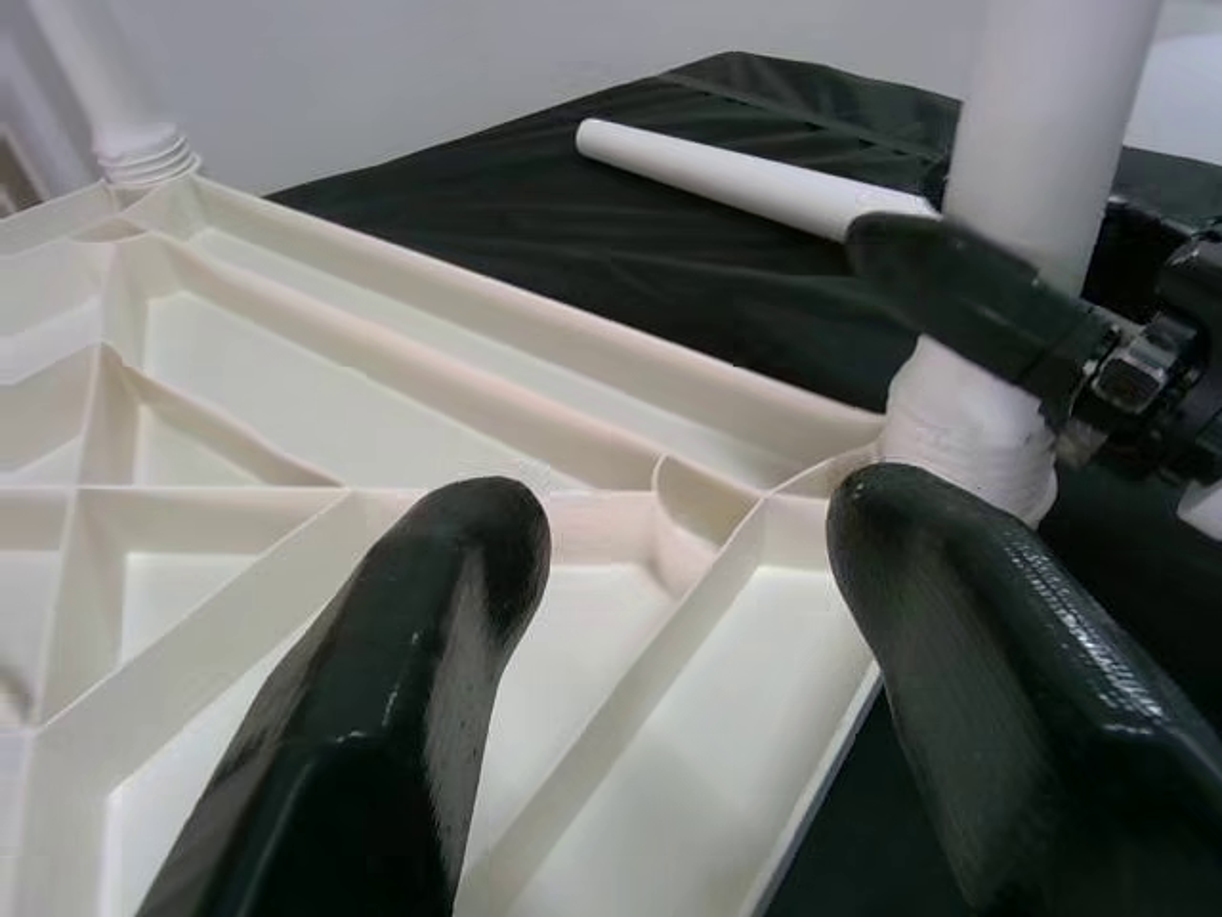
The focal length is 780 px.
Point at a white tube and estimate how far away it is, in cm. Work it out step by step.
Pixel: (812, 201)
Edges: (748, 211), (760, 159)
Apparent size = √((760 - 748)² + (211 - 159)²) = 53 px
Actual size ≈ 2.8 cm
Depth = focal length · actual size / apparent size = 780 · 2.8 / 53 = 41.2 cm
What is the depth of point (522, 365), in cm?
30.1
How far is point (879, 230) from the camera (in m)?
0.178
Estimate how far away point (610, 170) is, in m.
0.485
